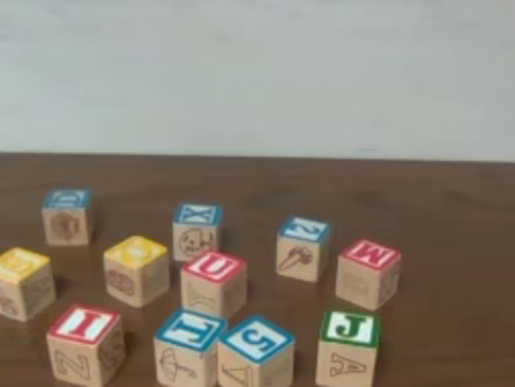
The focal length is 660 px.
the green block at pixel <353, 328> z-depth ... 35 cm.
the yellow-topped cube at pixel <135, 261> grasp width ... 4 cm.
